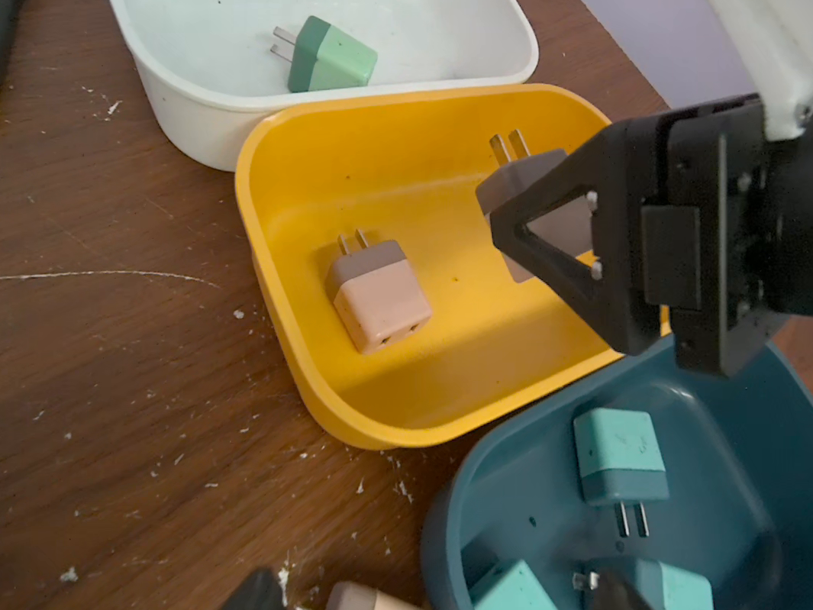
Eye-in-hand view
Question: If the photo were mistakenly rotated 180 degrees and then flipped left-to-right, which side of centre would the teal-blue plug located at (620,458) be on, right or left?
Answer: Right.

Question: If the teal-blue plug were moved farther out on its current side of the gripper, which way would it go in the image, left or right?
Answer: Right.

